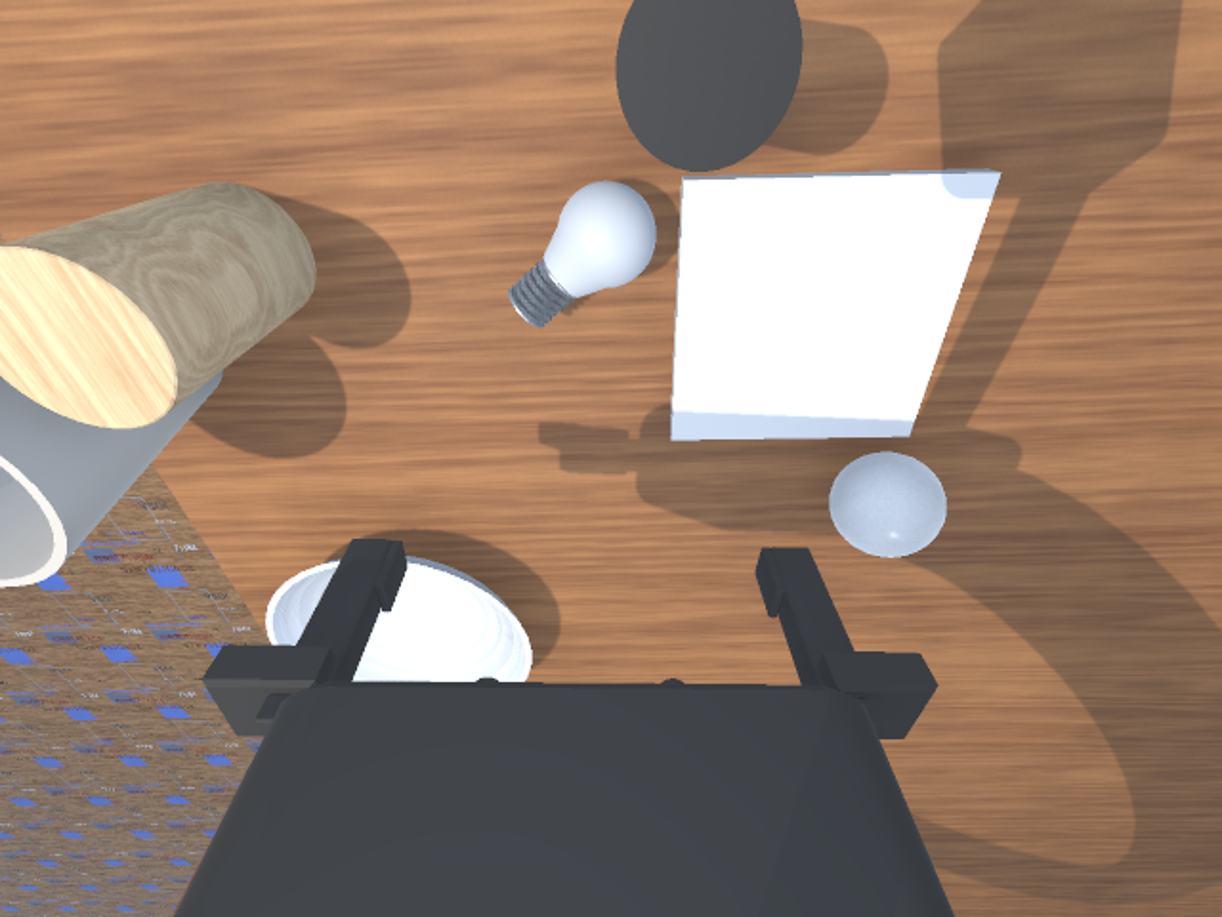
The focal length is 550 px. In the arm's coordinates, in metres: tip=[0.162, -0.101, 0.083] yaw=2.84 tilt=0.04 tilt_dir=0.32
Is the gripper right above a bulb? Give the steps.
Bulb: pixel (589, 251)
Where the gripper would land: (594, 402)
Gap right in the image ≈ -0.002 m
Gap up in the image ≈ 0.068 m
Image right, in the arm's axes = (cos(yaw), sin(yaw)) = (cos(2.84), sin(2.84)) = (-0.955, 0.297)
Image up, in the arm's axes = (-sin(yaw), cos(yaw)) = (-0.297, -0.955)
Move = gap right × image right + gap up × image up = -0.002 × (-0.955, 0.297) + 0.068 × (-0.297, -0.955) = (-0.018, -0.066) m
New position = tip + move = (0.162, -0.101) + (-0.018, -0.066) = (0.144, -0.167) m
Distance to move = √((-0.018)² + (-0.066)²) = 0.068 m
Lined up (within 0.02 m)? 0.068 ≥ 0.02, so no
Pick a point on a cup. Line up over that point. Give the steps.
Cup: pixel (67, 478)
Where the gripper would land: (594, 402)
Gap right in the image ≈ -0.135 m
Gap up in the image ≈ 0.018 m (measured parallel to the ground, though from here the point appears below the landing spot)
Image right, in the arm's axes = (cos(yaw), sin(yaw)) = (cos(2.84), sin(2.84)) = (-0.955, 0.297)
Image up, in the arm's axes = (-sin(yaw), cos(yaw)) = (-0.297, -0.955)
Move = gap right × image right + gap up × image up = -0.135 × (-0.955, 0.297) + 0.018 × (-0.297, -0.955) = (0.124, -0.057) m
New position = tip + move = (0.162, -0.101) + (0.124, -0.057) = (0.286, -0.158) m
Distance to move = √(0.124² + (-0.057)²) = 0.136 m
Lined up before the move (within 0.02 m)? 0.136 ≥ 0.02, so no
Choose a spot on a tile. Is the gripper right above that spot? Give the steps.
Tile: pixel (818, 298)
Where the gripper would land: (594, 402)
Gap right in the image ≈ 0.076 m
Gap up in the image ≈ 0.050 m
Image right, in the arm's axes = (cos(yaw), sin(yaw)) = (cos(2.84), sin(2.84)) = (-0.955, 0.297)
Image up, in the arm's axes = (-sin(yaw), cos(yaw)) = (-0.297, -0.955)
Move = gap right × image right + gap up × image up = 0.076 × (-0.955, 0.297) + 0.050 × (-0.297, -0.955) = (-0.087, -0.025) m
New position = tip + move = (0.162, -0.101) + (-0.087, -0.025) = (0.075, -0.126) m
Distance to move = √((-0.087)² + (-0.025)²) = 0.091 m
Lined up (within 0.02 m)? 0.091 ≥ 0.02, so no
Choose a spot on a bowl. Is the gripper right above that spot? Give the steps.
Bowl: pixel (419, 627)
Where the gripper would land: (594, 402)
Gap right in the image ≈ -0.092 m
Gap up in the image ≈ -0.145 m
Image right, in the arm's axes = (cos(yaw), sin(yaw)) = (cos(2.84), sin(2.84)) = (-0.955, 0.297)
Image up, in the arm's axes = (-sin(yaw), cos(yaw)) = (-0.297, -0.955)
Move = gap right × image right + gap up × image up = -0.092 × (-0.955, 0.297) + (-0.145) × (-0.297, -0.955) = (0.131, 0.111) m
New position = tip + move = (0.162, -0.101) + (0.131, 0.111) = (0.293, 0.010) m
Distance to move = √(0.131² + 0.111²) = 0.172 m
Lined up (within 0.02 m)? 0.172 ≥ 0.02, so no
